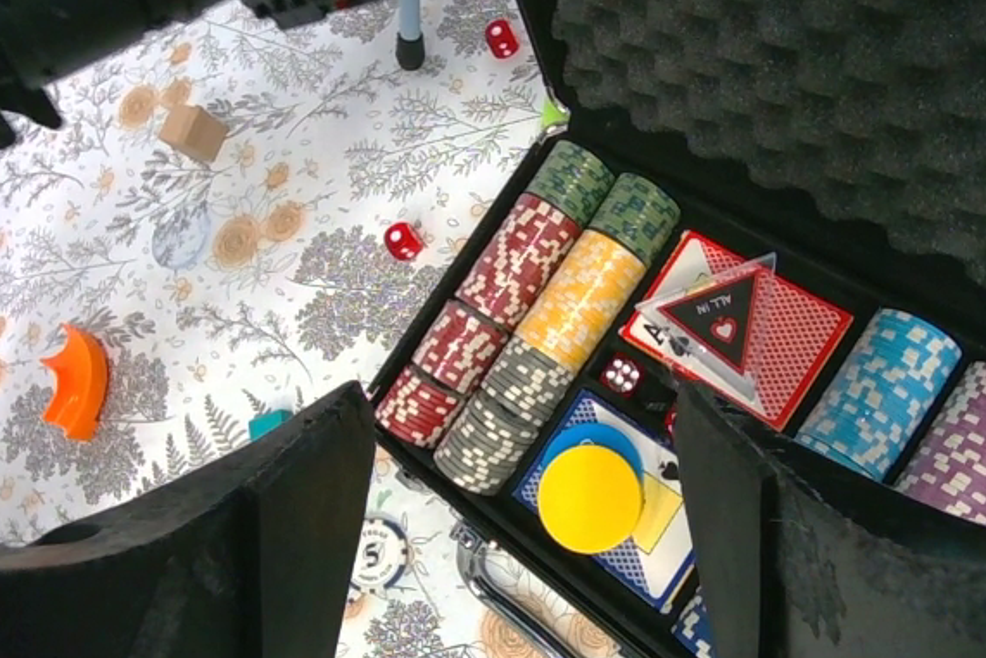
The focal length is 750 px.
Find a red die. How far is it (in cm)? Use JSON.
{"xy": [501, 38], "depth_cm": 48.4}
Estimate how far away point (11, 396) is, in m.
0.56
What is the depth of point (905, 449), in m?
0.32
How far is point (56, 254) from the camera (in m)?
0.59
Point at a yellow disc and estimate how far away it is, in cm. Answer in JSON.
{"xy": [587, 503], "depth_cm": 35.1}
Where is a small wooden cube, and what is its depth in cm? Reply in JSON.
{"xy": [197, 132], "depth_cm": 54.4}
